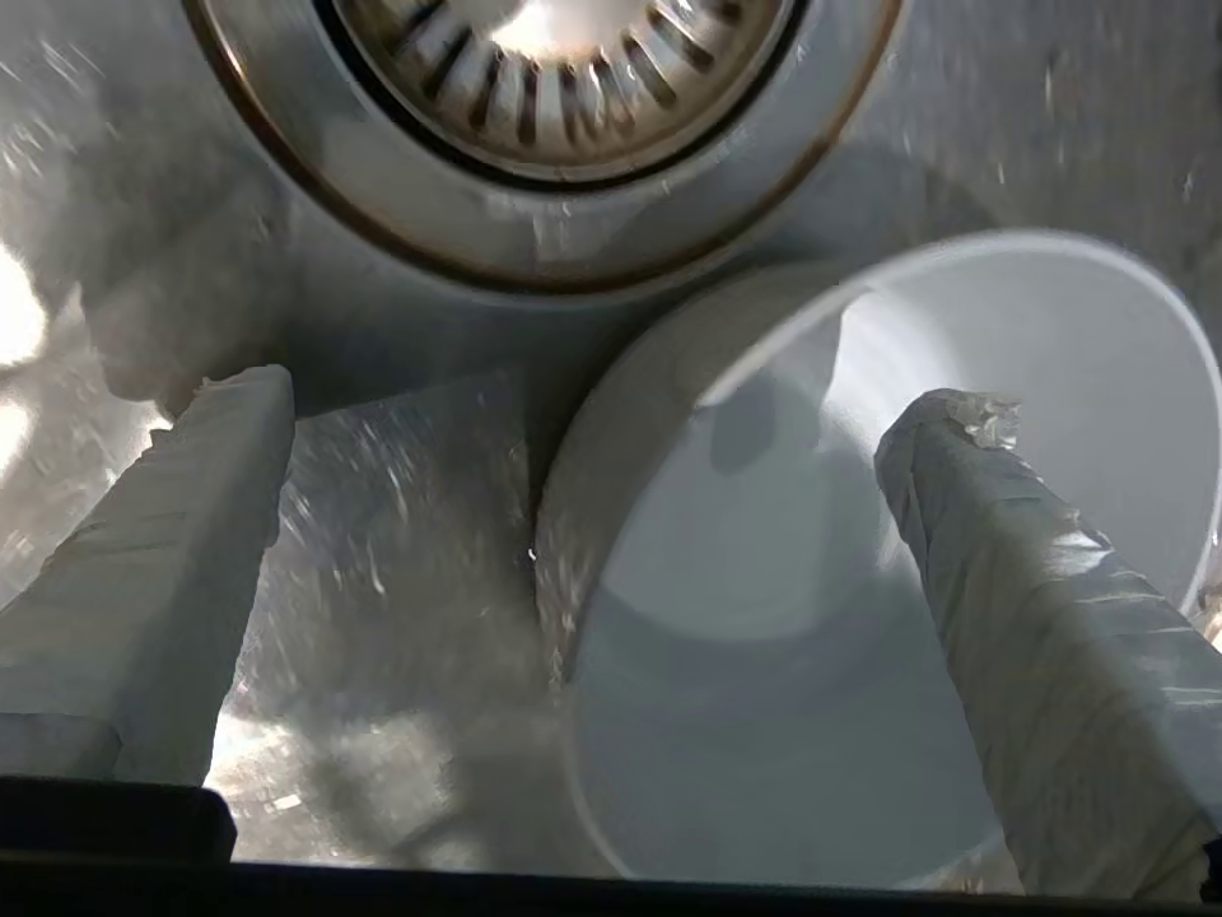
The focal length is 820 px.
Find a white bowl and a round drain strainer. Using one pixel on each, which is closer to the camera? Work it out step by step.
White bowl: at (775, 759), depth: about 16.6 cm
Round drain strainer: at (567, 91), depth: about 13.0 cm
Comparison: 13.0 < 16.6
Answer: round drain strainer
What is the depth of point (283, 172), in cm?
12.2
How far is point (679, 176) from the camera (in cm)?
13.9
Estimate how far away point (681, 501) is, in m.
0.162
